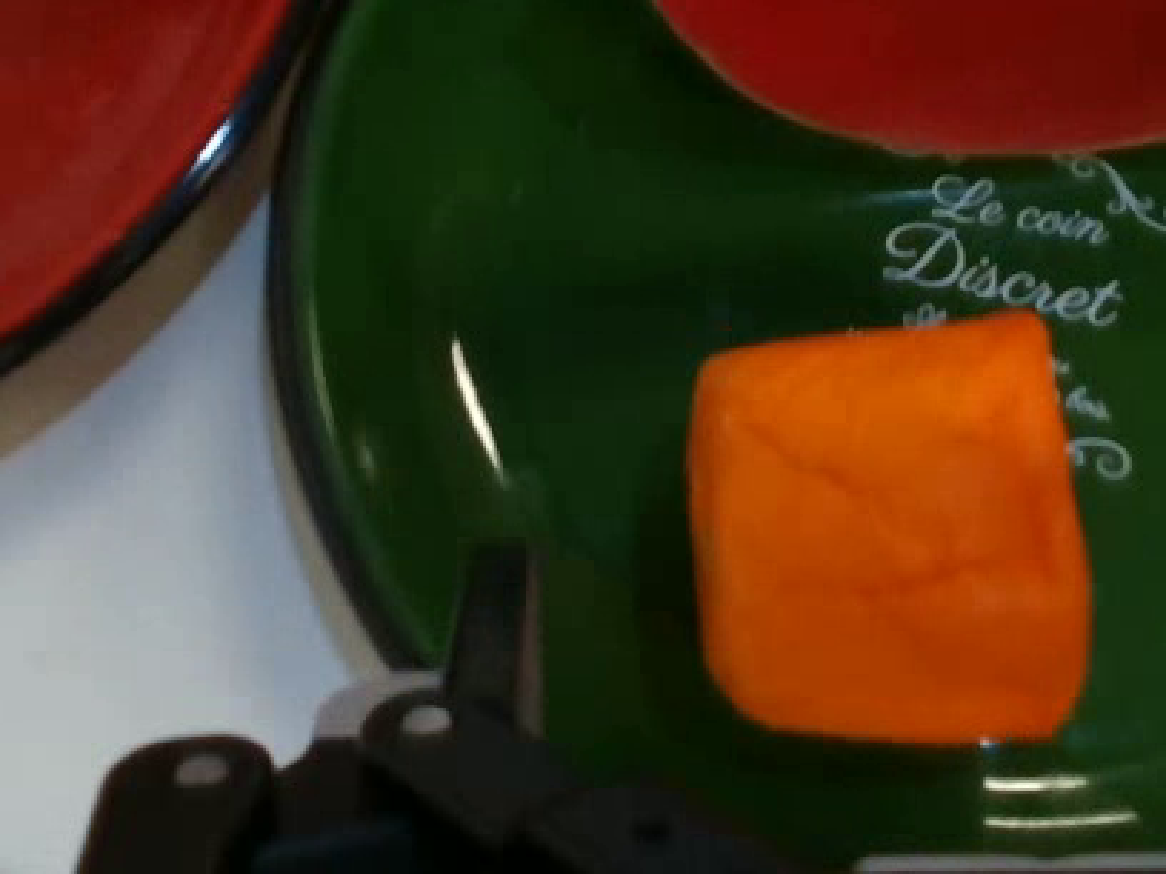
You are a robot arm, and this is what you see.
To reach the orange chunk at x=884, y=501, the green plate at x=532, y=212 would have to move horizontally in the image, toward the right.
Considering only the image's vertical axis, the way the orange chunk at x=884, y=501 lies from the green plate at x=532, y=212 is down.
